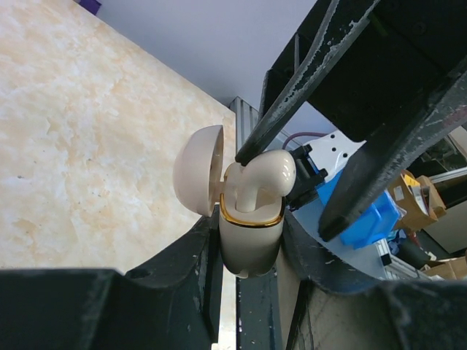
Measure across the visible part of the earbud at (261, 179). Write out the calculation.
Actual size ≈ 2.0 cm
Edge pixels: (236, 191), (294, 165)
Apparent size = √((294 − 236)² + (191 − 165)²) = 64 px
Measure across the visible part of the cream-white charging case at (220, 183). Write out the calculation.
Actual size ≈ 5.2 cm
Edge pixels: (189, 139), (274, 260)
Apparent size = √((274 − 189)² + (260 − 139)²) = 148 px
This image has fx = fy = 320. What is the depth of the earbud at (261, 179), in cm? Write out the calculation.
Depth = focal length × actual size ÷ apparent size = 320 × 2.0 ÷ 64 = 10.0 cm
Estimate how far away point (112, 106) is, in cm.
48.3
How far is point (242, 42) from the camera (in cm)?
69.3
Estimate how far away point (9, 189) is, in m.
0.320
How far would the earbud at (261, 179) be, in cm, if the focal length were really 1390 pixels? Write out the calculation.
Depth = focal length × actual size ÷ apparent size = 1390 × 2.0 ÷ 64 = 43.4 cm
